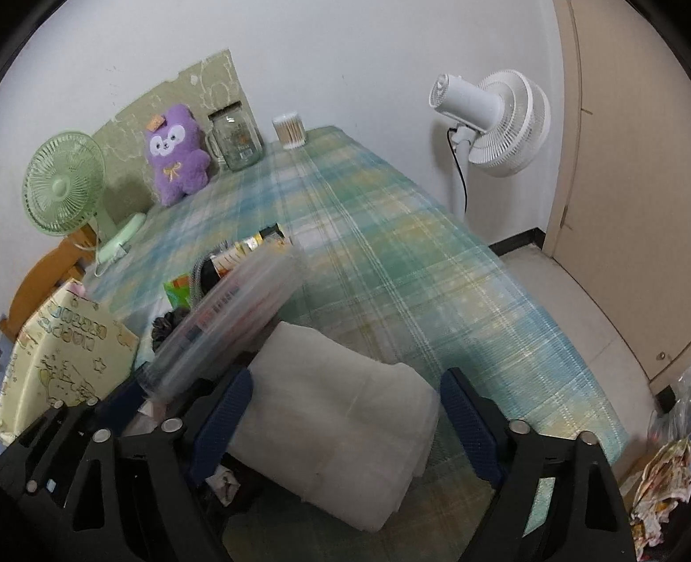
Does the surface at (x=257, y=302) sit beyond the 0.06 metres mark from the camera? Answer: Yes.
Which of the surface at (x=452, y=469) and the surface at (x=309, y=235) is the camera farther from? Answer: The surface at (x=309, y=235).
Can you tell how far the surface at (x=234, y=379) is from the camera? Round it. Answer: 0.10 metres.
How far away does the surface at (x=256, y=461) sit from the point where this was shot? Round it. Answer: 0.09 metres.
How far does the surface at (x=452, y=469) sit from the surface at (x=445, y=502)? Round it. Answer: 0.02 metres.
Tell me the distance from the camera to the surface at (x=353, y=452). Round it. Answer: 0.09 metres.
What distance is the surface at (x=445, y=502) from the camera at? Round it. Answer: 0.09 metres.
